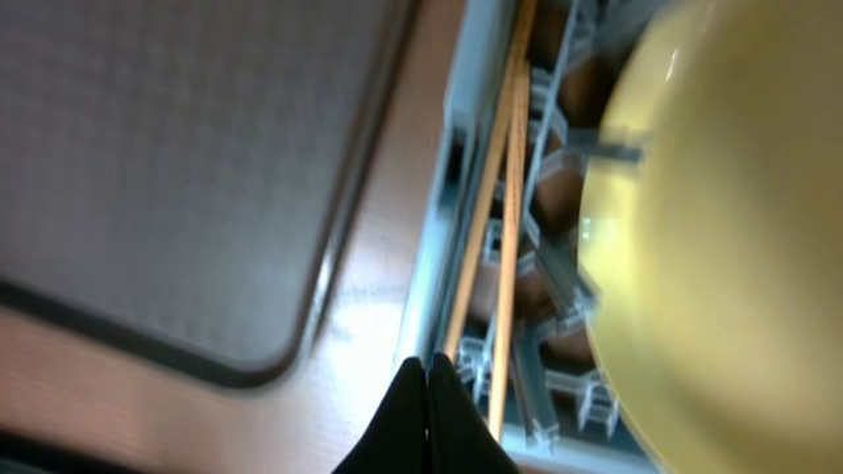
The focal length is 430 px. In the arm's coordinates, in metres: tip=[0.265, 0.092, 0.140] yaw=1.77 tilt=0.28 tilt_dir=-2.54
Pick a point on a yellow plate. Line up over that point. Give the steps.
Yellow plate: pixel (713, 223)
Going straight down, the gripper lands at: (436, 307)
Error right in the picture ≈ 0.124 m
Error up in the picture ≈ 0.023 m
Picture right, in the arm's axes = (cos(yaw), sin(yaw)) = (cos(1.77), sin(1.77)) = (-0.198, 0.980)
Picture up, in the arm's axes = (-sin(yaw), cos(yaw)) = (-0.980, -0.198)
Move = error right × picture right + error up × picture up = 0.124 × (-0.198, 0.980) + 0.023 × (-0.980, -0.198) = (-0.047, 0.117) m
Target = tip + move = (0.265, 0.092) + (-0.047, 0.117) = (0.218, 0.209) m
Distance to move = √((-0.047)² + 0.117²) = 0.126 m
Lined up before the move (within 0.02 m)? 0.126 ≥ 0.02, so no
